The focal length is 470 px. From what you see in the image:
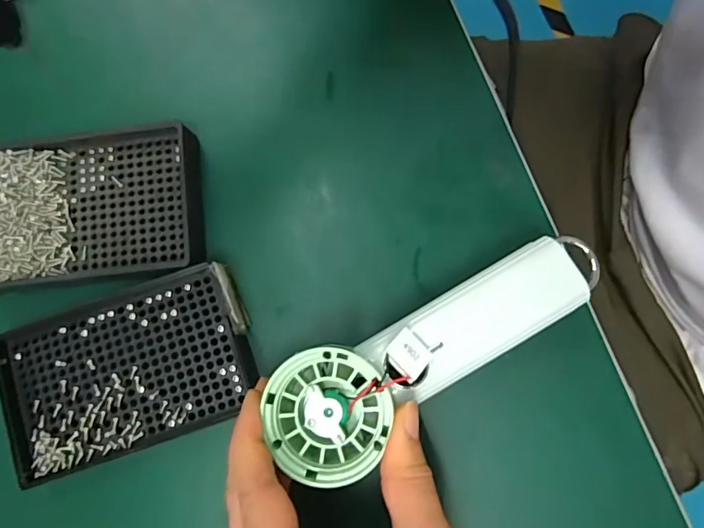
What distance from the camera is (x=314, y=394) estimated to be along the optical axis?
0.232 m

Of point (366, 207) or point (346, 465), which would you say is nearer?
point (346, 465)

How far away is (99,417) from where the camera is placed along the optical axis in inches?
10.62

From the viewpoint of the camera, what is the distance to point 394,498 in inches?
7.92

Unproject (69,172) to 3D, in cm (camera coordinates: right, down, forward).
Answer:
(-17.5, -5.7, 29.4)

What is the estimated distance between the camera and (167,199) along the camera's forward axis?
0.946ft

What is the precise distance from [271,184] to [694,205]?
0.948ft

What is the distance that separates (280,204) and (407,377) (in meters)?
0.142

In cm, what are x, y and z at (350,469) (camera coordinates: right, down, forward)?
(-0.1, 9.6, 22.0)

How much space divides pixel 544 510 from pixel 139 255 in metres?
0.287

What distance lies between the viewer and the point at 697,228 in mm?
324

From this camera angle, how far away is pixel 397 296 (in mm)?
283

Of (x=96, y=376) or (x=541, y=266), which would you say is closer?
(x=541, y=266)

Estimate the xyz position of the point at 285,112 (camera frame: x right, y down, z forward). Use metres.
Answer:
(-0.044, -0.099, 0.309)

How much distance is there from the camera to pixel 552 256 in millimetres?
242

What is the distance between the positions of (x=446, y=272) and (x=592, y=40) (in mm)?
358

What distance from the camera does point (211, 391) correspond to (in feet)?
0.883

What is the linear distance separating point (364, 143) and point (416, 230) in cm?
6.8

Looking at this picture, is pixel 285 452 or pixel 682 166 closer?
pixel 285 452

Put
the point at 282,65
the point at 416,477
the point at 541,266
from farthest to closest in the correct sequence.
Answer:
the point at 282,65 > the point at 541,266 > the point at 416,477

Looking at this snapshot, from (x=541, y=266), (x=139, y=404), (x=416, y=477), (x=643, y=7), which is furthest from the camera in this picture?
(x=643, y=7)

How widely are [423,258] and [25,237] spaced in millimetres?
239

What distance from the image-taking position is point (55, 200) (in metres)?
0.289
